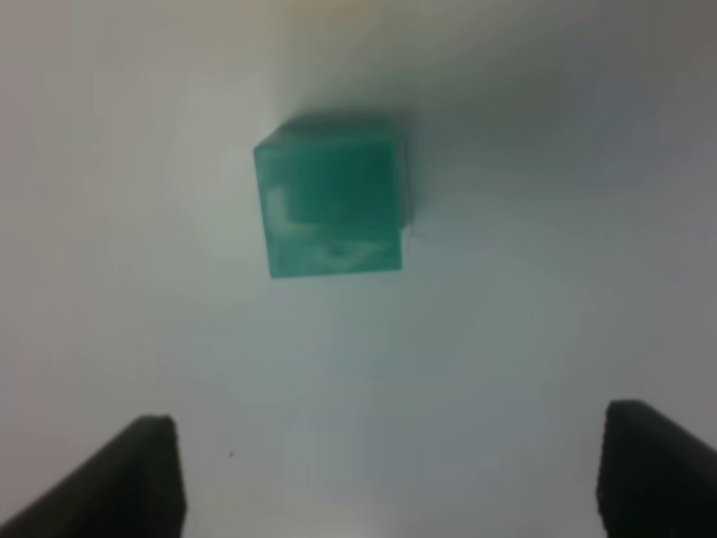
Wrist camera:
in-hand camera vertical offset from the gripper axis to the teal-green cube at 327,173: 1 inch up
